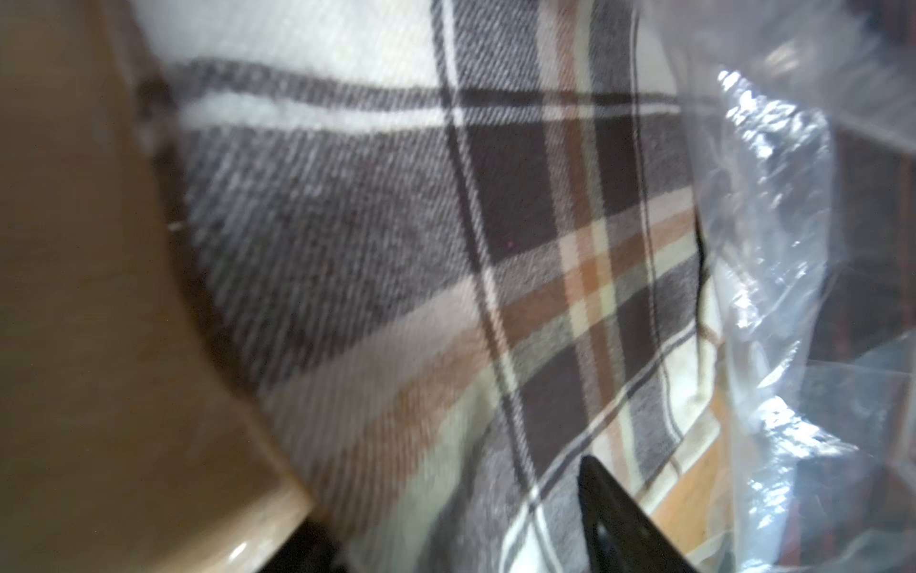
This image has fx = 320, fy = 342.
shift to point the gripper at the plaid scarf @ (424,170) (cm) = 1.0 left, 7.5 up
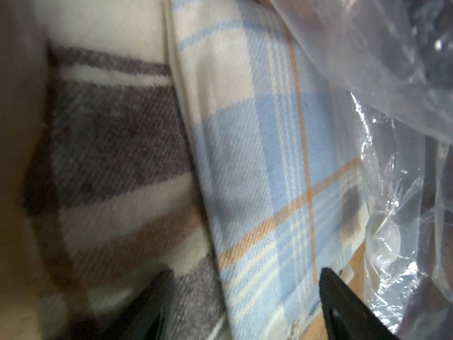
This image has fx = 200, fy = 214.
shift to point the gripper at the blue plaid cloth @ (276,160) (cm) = 2.4 right, 3.2 up
